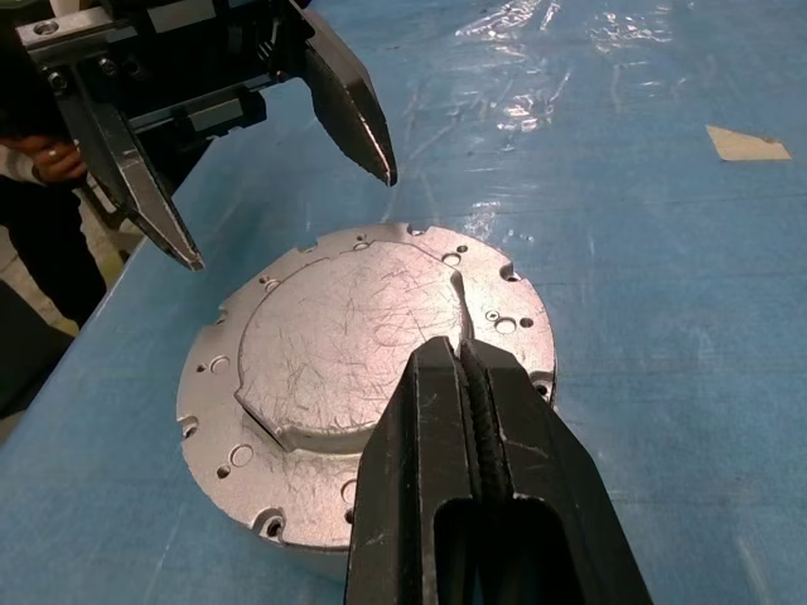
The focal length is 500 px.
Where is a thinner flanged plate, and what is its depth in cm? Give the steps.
Pixel: (286, 387)
Edges: (202, 486), (508, 260)
Span in pixels = √((508 - 202)² + (486 - 260)²) = 380 px
True span ≈ 9.4 cm
Distance from the camera = focal length × true span / span in pixels = 500 × 9.4 / 380 = 12.4 cm
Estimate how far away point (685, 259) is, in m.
0.178
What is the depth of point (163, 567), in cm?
14.2
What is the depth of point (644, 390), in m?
0.149
